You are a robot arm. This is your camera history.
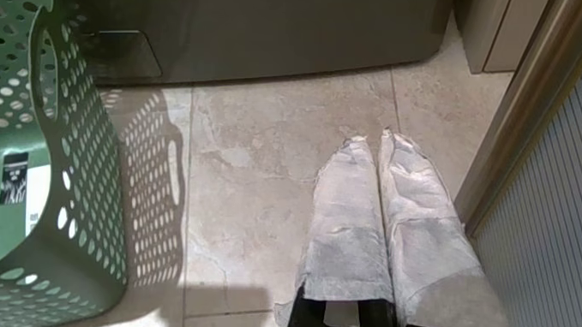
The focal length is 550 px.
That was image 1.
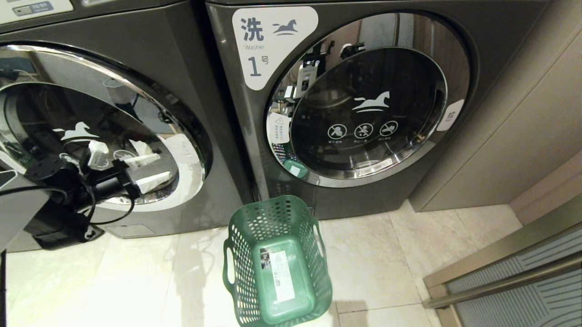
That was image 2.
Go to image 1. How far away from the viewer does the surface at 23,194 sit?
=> 86.1 cm.
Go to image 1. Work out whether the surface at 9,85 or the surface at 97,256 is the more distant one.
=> The surface at 9,85.
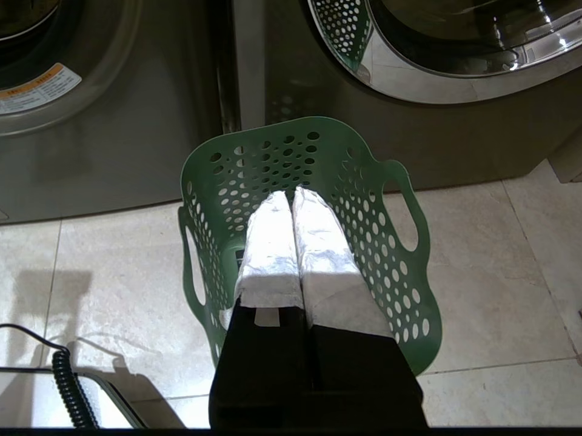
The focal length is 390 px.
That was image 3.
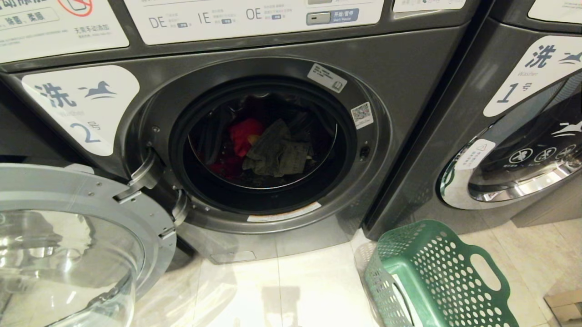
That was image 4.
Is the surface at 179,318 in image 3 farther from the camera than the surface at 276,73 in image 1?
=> No.
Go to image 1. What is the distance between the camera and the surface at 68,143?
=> 59.8 cm.
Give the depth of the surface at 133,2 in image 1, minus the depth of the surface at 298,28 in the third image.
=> 28.1 cm.
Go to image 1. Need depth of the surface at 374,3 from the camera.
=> 78.6 cm.
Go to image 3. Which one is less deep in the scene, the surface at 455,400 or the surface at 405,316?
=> The surface at 405,316.
